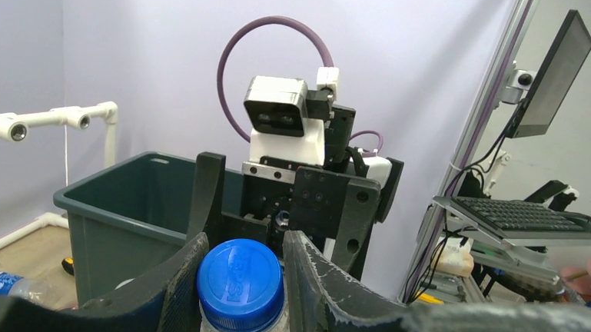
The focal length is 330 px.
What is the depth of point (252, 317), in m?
0.10
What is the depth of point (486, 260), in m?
1.24
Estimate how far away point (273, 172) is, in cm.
26.2
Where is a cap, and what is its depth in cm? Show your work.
Location: (239, 271)
Endpoints: (198, 291), (282, 284)
Size in pixels = √((282 − 198)² + (291 − 284)²) = 84 px
True size ≈ 2.8 cm
Depth = focal length × true size ÷ size in pixels = 330 × 2.8 ÷ 84 = 11.0 cm
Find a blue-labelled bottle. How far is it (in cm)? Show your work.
Location: (245, 328)
Endpoints: (200, 301), (286, 300)
Size in pixels = √((286 − 200)² + (301 − 300)²) = 86 px
True size ≈ 2.9 cm
Depth = focal length × true size ÷ size in pixels = 330 × 2.9 ÷ 86 = 11.1 cm
